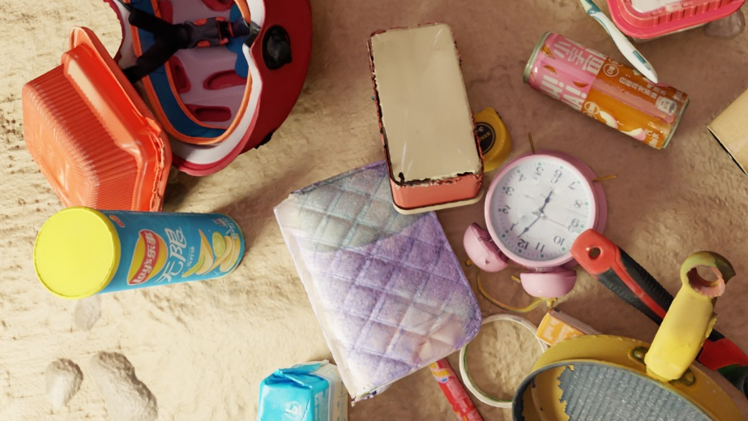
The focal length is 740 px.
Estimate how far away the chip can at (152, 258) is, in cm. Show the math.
Edges: (33, 252), (244, 252)
Actual size parallel to the image plane ~ 19.0 cm
Size in the image = 244 - 33 = 211 px
Depth = focal length * actual size / size in the image = 740 * 19.0 / 211 = 66.6 cm
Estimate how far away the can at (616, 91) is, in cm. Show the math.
Edges: (530, 54), (677, 125)
Actual size parallel to the image plane ~ 15.2 cm
Size in the image = sqrt((677 - 530)**2 + (125 - 54)**2) = 163 px
Depth = focal length * actual size / size in the image = 740 * 15.2 / 163 = 69.0 cm
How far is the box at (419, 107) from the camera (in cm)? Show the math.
Edges: (409, 26), (442, 209)
Actual size parallel to the image plane ~ 16.9 cm
Size in the image = sqrt((442 - 409)**2 + (209 - 26)**2) = 186 px
Depth = focal length * actual size / size in the image = 740 * 16.9 / 186 = 67.2 cm
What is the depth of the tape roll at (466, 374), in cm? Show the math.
Edges: (523, 317), (475, 398)
Actual size parallel to the image plane ~ 8.9 cm
Size in the image = sqrt((523 - 475)**2 + (398 - 317)**2) = 94 px
Depth = focal length * actual size / size in the image = 740 * 8.9 / 94 = 70.1 cm
